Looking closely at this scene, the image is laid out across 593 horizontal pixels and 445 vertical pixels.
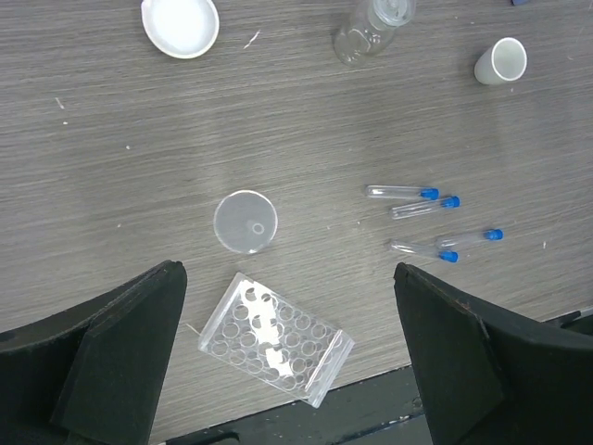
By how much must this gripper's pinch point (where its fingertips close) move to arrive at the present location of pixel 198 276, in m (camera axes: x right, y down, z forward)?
(-0.093, 0.033, 0.207)

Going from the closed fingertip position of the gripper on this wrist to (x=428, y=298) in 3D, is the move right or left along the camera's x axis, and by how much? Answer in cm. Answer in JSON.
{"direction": "right", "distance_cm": 4.4}

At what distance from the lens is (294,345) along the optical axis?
1.249 feet

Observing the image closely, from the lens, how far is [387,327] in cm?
40.5

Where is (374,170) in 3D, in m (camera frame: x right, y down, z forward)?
(0.084, -0.059, 0.393)

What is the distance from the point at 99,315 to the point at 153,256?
273 mm

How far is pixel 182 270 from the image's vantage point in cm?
14.9

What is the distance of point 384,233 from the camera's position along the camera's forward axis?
15.70 inches

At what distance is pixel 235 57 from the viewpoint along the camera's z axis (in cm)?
35.5

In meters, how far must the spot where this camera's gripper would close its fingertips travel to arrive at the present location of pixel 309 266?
0.23

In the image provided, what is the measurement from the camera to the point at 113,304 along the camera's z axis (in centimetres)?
9.5

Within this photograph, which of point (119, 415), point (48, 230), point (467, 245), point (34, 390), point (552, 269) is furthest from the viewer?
point (552, 269)

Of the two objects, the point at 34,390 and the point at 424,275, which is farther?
the point at 424,275

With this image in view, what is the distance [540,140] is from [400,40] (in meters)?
0.21

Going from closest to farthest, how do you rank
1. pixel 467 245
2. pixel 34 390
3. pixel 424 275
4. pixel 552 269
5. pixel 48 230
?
1. pixel 34 390
2. pixel 424 275
3. pixel 48 230
4. pixel 467 245
5. pixel 552 269

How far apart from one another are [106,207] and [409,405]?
38.8 cm

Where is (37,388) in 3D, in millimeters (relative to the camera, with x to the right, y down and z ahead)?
(-46, 29, 63)

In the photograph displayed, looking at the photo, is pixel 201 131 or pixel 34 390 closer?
pixel 34 390

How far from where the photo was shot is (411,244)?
40.6 centimetres

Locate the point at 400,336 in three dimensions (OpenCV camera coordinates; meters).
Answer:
(0.117, 0.126, 0.409)

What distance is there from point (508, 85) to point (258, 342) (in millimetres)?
410

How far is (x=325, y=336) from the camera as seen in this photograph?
38.8 cm

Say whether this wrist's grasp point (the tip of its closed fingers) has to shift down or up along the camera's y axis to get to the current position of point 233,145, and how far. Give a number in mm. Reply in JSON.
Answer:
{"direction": "up", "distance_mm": 96}

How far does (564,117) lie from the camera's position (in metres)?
0.45

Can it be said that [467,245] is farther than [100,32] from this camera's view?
Yes

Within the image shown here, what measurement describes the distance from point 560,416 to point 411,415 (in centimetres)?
41.3

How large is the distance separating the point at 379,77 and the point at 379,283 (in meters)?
0.22
